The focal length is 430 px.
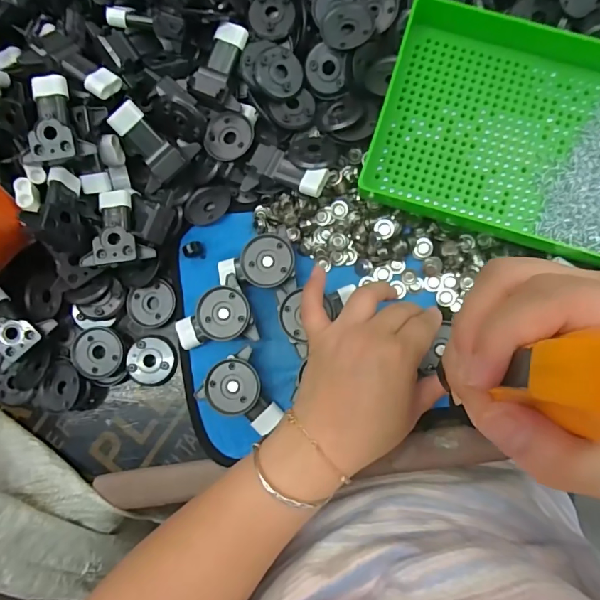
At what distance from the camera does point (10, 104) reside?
366 mm

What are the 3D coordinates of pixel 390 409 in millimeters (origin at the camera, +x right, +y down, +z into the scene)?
(53, 64, 256)

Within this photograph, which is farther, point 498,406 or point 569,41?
point 569,41

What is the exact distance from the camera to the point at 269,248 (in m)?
0.348

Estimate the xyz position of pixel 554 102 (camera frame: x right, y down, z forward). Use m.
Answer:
(0.193, -0.150, 0.330)

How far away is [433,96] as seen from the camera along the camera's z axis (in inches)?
13.21

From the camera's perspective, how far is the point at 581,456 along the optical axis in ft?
0.426

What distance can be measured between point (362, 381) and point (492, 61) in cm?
26.7

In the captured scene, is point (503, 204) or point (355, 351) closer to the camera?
point (355, 351)

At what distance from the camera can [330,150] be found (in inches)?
13.78

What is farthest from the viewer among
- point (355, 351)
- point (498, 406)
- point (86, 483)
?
point (86, 483)

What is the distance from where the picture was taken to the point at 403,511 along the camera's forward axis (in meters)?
0.309

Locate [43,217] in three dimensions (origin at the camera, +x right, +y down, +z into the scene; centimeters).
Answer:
(-18.8, -6.0, 31.8)

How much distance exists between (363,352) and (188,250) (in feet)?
0.591

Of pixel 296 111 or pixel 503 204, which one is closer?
pixel 503 204

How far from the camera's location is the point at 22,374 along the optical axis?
0.377 metres

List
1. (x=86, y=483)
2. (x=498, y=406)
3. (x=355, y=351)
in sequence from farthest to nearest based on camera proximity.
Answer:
(x=86, y=483)
(x=355, y=351)
(x=498, y=406)

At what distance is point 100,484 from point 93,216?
0.223m

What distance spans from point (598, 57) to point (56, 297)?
0.470 metres

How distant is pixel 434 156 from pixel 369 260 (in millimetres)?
93

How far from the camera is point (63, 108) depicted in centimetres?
33.7

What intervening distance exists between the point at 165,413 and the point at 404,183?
10.71 inches

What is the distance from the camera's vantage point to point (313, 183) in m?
0.343
